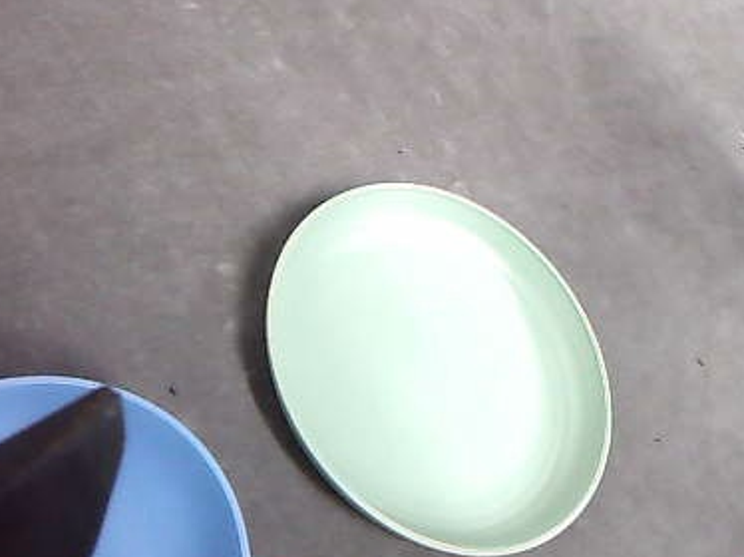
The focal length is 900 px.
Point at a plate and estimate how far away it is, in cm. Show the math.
Location: (440, 365)
Opposite edges: (296, 229), (580, 513)
Span in the image = √((580 - 296)² + (513 - 229)²) = 402 px
True span ≈ 19.7 cm
Depth = focal length × true span / span in the image = 900 × 19.7 / 402 = 44.1 cm
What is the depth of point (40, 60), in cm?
45.5
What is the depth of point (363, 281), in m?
0.470
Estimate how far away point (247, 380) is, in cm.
41.5
